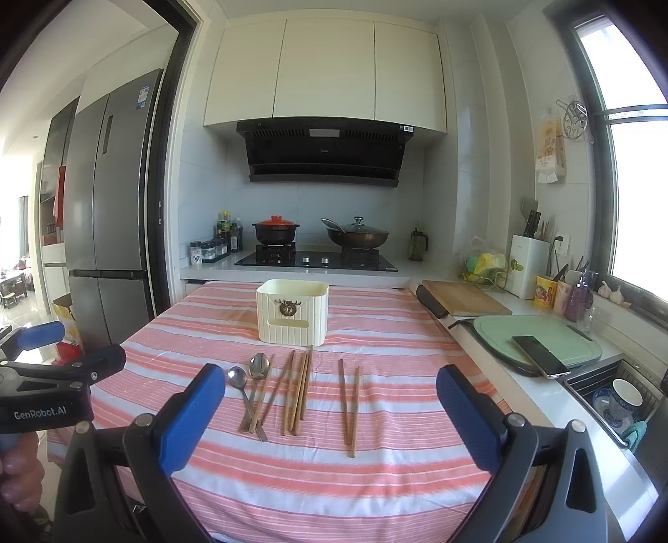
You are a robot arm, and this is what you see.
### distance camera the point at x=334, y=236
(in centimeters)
125.3 centimeters

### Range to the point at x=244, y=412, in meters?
0.367 meters

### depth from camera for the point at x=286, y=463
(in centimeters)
27.5 centimeters

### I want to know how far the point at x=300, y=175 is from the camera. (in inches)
54.5 inches

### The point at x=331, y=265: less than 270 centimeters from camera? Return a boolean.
True

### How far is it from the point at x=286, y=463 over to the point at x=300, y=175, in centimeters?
142.3 centimeters

